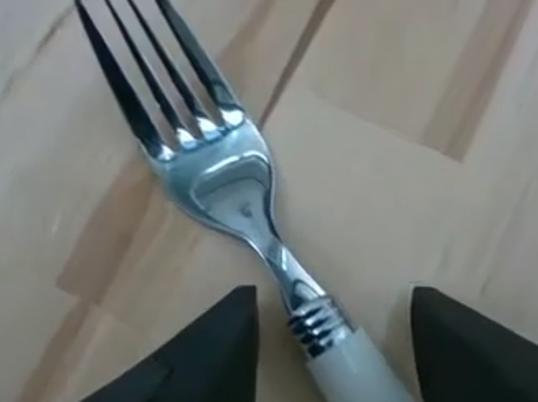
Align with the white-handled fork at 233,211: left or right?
left

